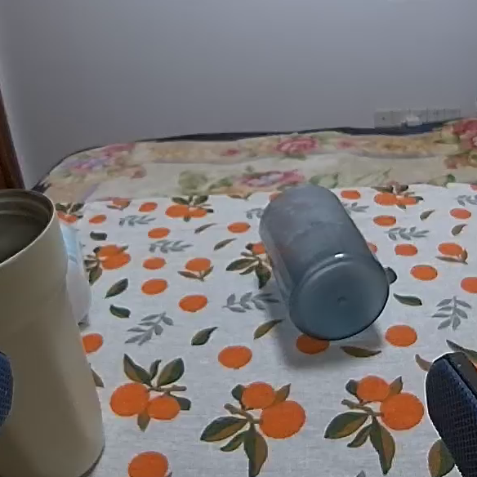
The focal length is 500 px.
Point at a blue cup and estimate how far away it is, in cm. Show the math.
Pixel: (323, 271)
Endpoints: (278, 291), (361, 234)
Span in the image = sqrt((361 - 278)^2 + (291 - 234)^2) = 101 px
Real span: about 6.2 cm
Depth = focal length * real span / span in the image = 500 * 6.2 / 101 = 30.7 cm
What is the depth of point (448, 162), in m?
1.246
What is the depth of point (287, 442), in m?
0.238
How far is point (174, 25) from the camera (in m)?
2.211
